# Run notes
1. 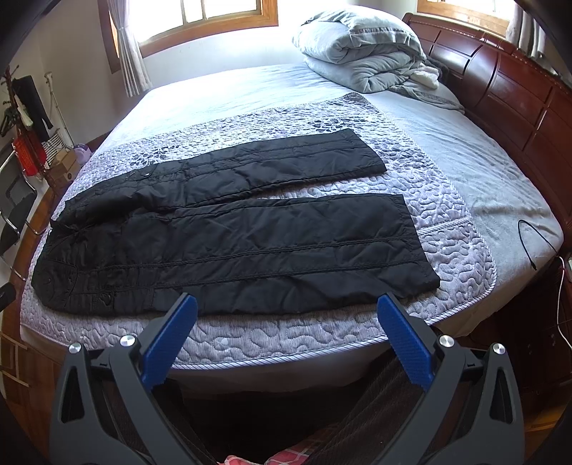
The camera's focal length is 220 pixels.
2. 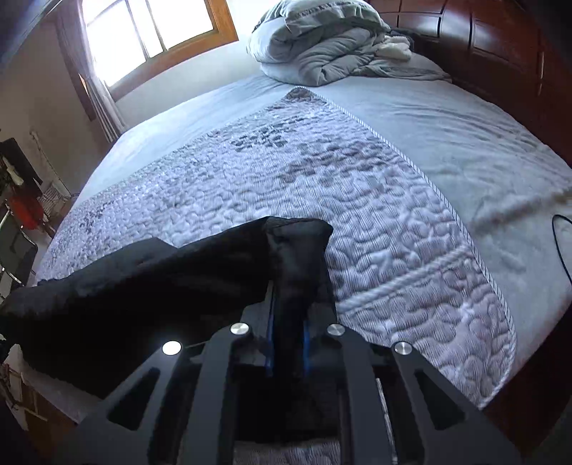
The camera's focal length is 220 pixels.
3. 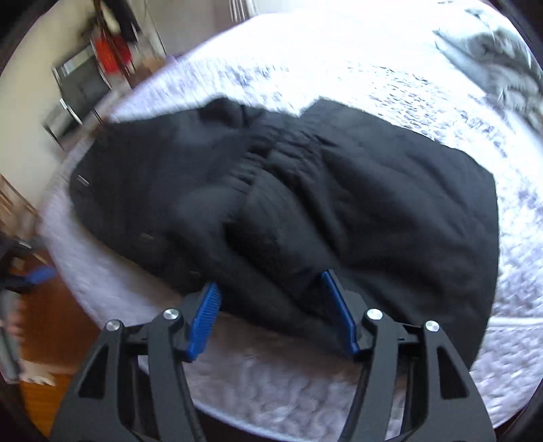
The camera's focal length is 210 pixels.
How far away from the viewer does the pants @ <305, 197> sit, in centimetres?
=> 14 centimetres
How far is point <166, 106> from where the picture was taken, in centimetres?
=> 39 centimetres
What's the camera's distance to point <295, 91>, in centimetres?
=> 35 centimetres
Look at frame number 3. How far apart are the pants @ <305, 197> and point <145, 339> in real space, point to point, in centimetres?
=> 13 centimetres
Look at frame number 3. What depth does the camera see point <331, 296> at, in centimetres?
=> 10 centimetres
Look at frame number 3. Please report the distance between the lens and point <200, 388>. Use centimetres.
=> 14 centimetres
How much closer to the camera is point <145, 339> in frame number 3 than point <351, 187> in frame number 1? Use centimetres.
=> 36 centimetres
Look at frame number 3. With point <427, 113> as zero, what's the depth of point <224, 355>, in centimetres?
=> -13 centimetres
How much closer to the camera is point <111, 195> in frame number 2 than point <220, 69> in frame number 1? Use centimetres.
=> 97 centimetres
